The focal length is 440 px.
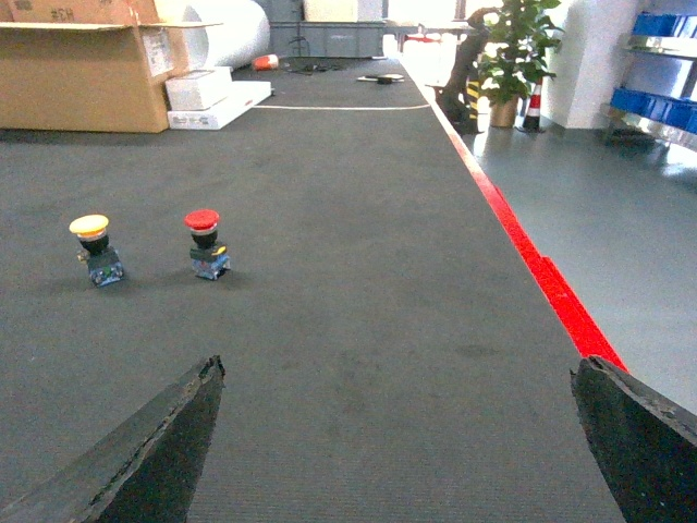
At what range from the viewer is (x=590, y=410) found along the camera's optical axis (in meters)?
0.095

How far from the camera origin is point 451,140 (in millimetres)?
1100

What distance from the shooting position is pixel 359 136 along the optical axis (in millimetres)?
1117

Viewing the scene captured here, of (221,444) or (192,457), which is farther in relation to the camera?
(221,444)

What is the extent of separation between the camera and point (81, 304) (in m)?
0.485

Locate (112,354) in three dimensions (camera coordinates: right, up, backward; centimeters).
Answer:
(-23.1, -7.9, -41.4)

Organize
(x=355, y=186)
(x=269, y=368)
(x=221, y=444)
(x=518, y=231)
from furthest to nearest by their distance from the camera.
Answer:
(x=355, y=186)
(x=518, y=231)
(x=269, y=368)
(x=221, y=444)

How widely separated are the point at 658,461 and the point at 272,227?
0.627 meters

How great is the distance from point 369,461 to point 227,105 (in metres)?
1.169

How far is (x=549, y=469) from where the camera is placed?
12.50 inches

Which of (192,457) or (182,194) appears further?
(182,194)

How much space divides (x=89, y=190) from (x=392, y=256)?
1.926 feet

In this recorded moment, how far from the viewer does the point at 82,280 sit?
52.5 centimetres

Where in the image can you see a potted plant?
(506, 55)

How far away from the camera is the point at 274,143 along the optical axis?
1.064 meters

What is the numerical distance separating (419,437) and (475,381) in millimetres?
82

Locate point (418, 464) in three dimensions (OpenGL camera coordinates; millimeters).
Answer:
(45, -141, -319)

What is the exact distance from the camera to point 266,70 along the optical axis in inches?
89.42
